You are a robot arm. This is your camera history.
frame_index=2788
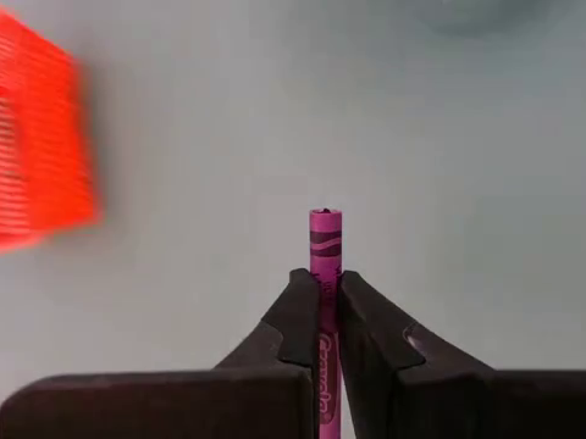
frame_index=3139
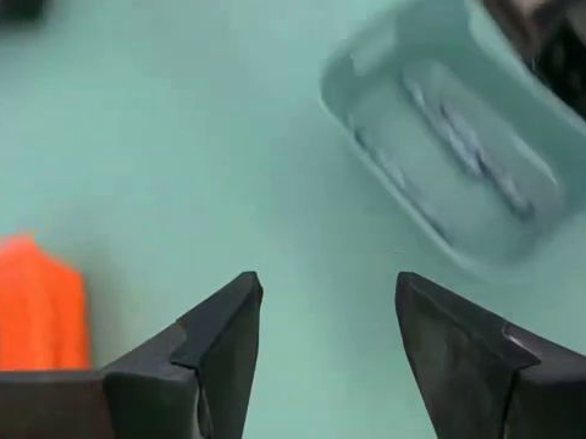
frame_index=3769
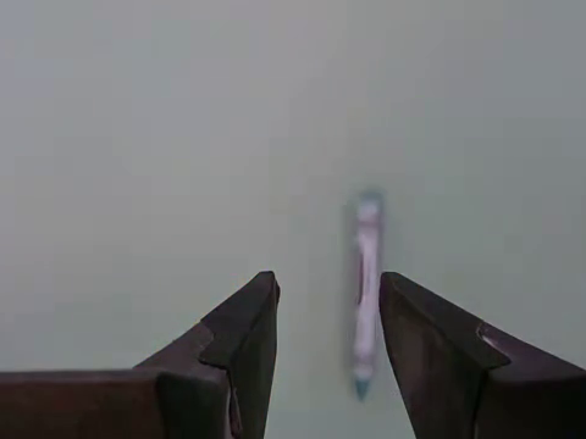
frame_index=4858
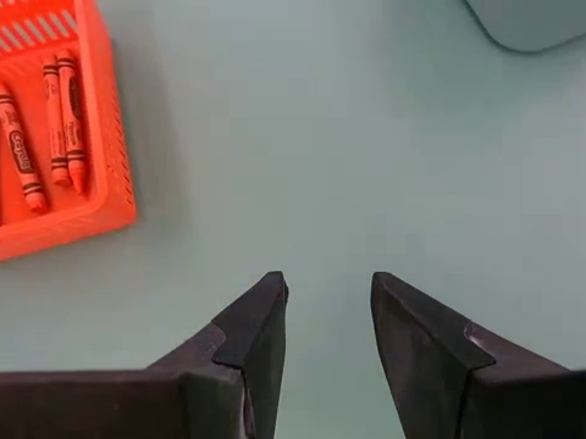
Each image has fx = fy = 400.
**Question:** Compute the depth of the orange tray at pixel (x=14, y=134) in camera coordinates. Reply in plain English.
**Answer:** About 22.6 centimetres.

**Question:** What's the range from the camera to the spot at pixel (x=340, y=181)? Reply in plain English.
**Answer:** 21.6 centimetres or so.

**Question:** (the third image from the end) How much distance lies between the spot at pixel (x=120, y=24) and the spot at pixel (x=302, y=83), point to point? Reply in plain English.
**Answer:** Looks like 18.8 centimetres.

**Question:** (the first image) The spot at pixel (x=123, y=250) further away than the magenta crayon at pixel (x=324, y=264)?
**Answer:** yes

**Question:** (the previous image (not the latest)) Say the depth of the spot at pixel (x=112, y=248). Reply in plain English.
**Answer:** That's 20.6 centimetres.

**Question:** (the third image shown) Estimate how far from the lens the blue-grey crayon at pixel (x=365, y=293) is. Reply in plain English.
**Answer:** Around 18.3 centimetres.

